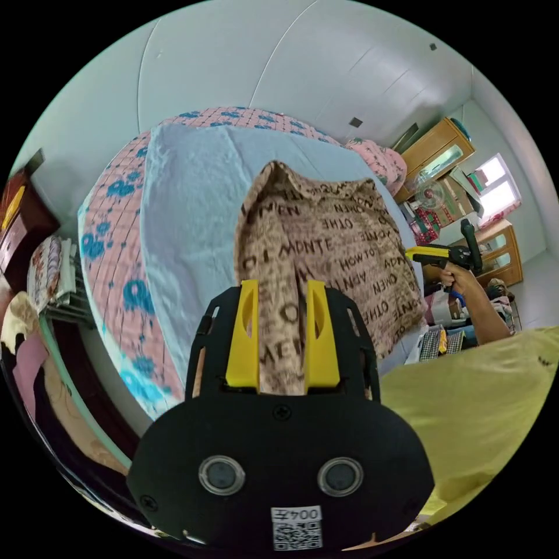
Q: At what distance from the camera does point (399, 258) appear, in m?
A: about 0.610 m
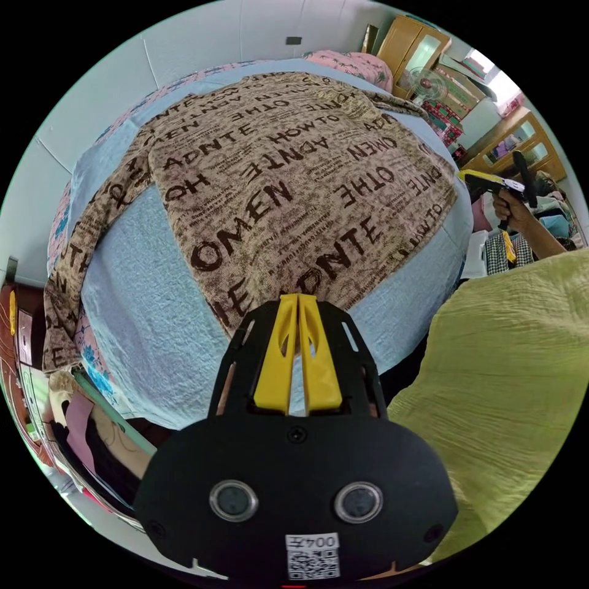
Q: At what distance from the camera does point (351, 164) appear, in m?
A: about 0.269 m
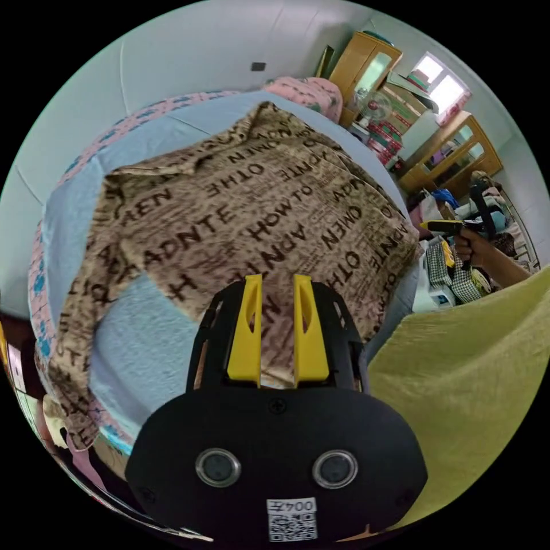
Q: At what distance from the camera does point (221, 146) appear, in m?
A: about 0.360 m
